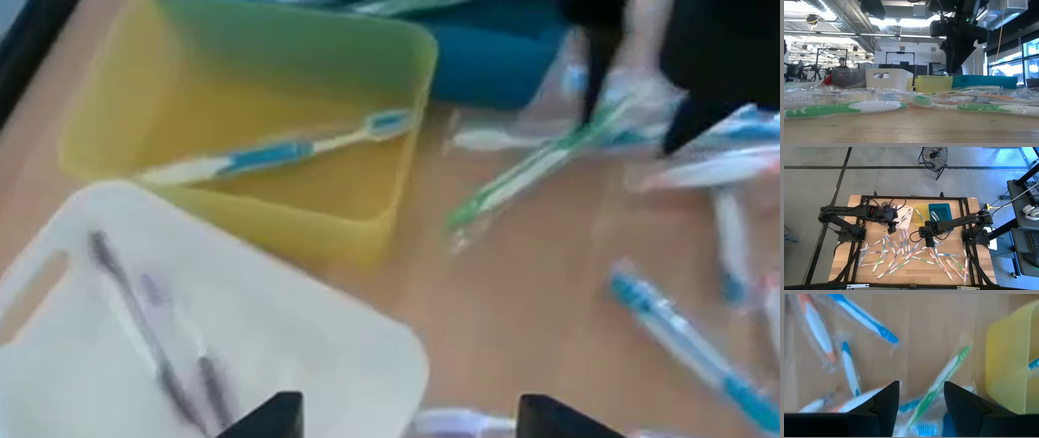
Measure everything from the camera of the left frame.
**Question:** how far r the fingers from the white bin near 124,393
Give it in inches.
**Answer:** Around 11.4 in to the white bin near 124,393.

